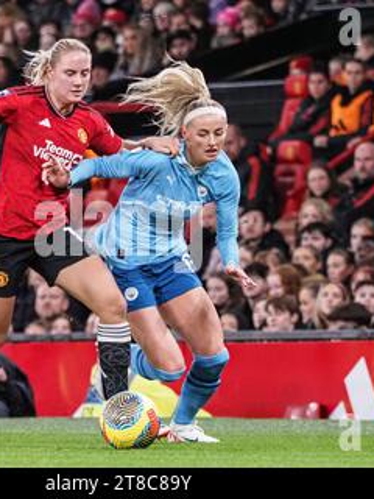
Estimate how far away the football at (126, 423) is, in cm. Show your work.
Edges: (99, 420), (160, 420)
Physical size ≈ 31.9 cm
Size in the image = 160 - 99 = 61 px
Focal length ≈ 1870 px
Distance = focal length · physical size / size in the image = 1870 · 31.9 / 61 = 977.9 cm
